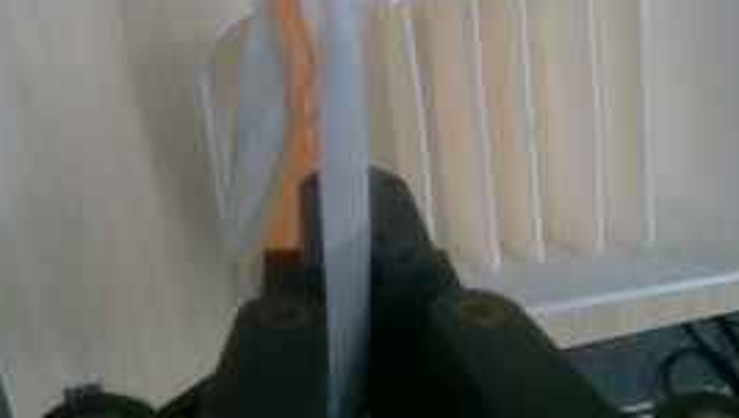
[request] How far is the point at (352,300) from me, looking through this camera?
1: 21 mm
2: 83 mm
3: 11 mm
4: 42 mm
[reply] 2: 83 mm
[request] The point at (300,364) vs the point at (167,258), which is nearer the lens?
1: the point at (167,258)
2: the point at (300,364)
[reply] 2: the point at (300,364)
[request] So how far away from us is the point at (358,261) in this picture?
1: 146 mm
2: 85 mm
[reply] 2: 85 mm
